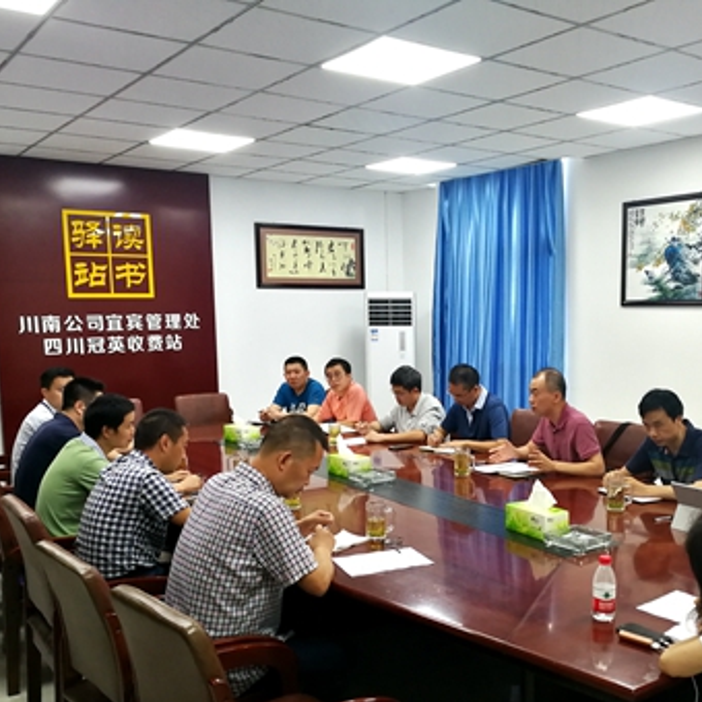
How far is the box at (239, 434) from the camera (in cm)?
512.5
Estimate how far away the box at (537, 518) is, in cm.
309.0
